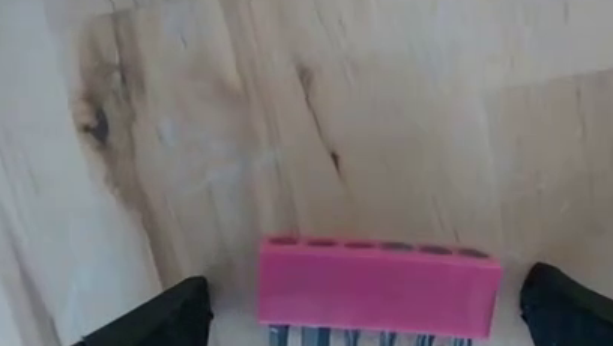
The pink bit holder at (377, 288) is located 1.4 centimeters from the end effector's fingertips.
